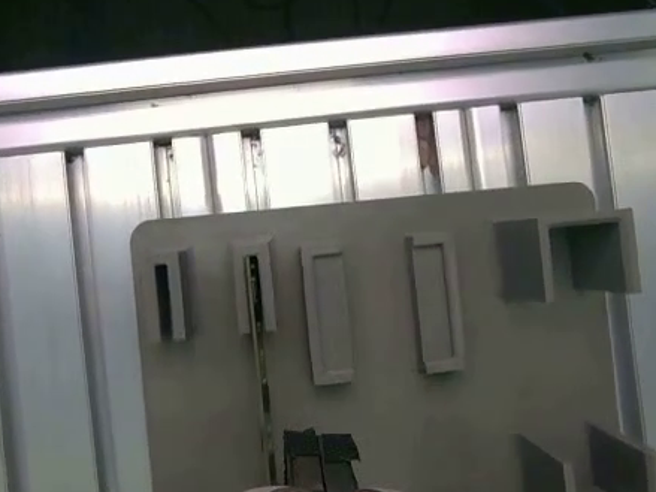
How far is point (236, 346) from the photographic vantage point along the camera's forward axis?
0.839 ft

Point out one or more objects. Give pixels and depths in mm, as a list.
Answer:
- gray holder plate (399, 444): 263 mm

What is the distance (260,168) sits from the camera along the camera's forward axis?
0.881 ft

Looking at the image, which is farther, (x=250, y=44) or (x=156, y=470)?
(x=250, y=44)

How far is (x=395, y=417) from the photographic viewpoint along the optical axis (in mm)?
263

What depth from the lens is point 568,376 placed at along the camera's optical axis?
27.2cm

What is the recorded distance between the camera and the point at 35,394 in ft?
0.825

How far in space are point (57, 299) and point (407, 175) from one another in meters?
0.166

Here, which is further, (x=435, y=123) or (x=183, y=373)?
(x=435, y=123)

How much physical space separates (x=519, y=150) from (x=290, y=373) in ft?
0.478

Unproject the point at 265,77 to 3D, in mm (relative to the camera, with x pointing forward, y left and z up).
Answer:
(264, 28, 76)

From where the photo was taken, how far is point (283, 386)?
0.845ft

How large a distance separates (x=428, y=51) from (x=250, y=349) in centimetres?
15.6

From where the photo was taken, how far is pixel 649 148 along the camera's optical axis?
28.6 cm

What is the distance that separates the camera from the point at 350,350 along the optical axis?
251 millimetres

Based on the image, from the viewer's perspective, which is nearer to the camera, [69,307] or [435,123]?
[69,307]

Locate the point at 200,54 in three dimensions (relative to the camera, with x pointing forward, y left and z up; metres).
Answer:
(0.261, 0.057, 0.087)

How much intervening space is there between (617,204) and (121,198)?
0.743 ft
